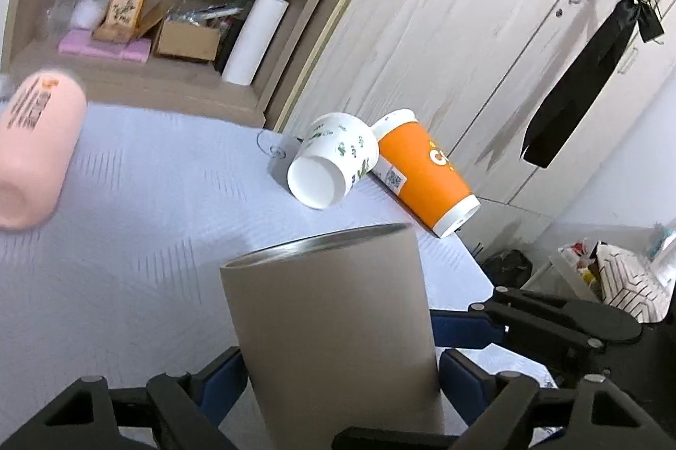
What is the longest measurement of the orange cup, in cm?
14.2 centimetres.

Estimate how far the grey patterned cloth at column 113, row 290 lies from the orange cup at column 417, row 170 in the physical scene. (in cm)
30.8 centimetres.

